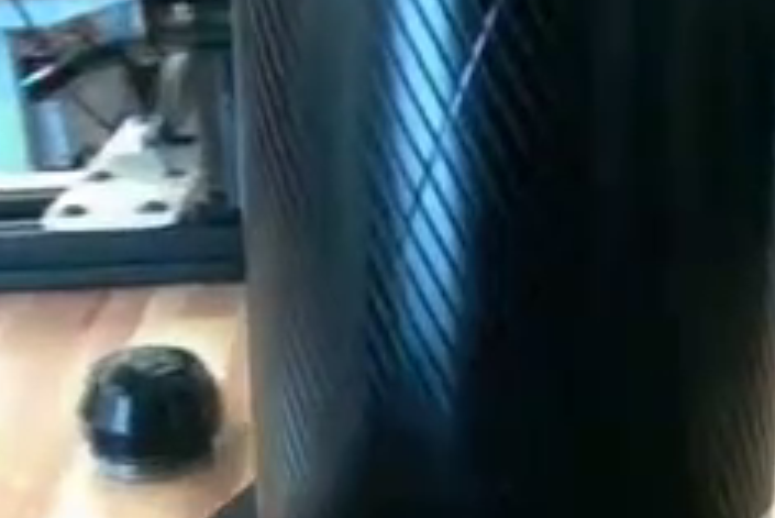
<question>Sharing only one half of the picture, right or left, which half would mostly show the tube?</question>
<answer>Right</answer>
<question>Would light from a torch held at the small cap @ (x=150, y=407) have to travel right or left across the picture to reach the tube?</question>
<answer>Right</answer>
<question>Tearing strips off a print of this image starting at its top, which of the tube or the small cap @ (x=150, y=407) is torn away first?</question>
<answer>The tube</answer>
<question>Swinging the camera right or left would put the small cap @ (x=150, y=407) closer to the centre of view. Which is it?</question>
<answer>Left</answer>
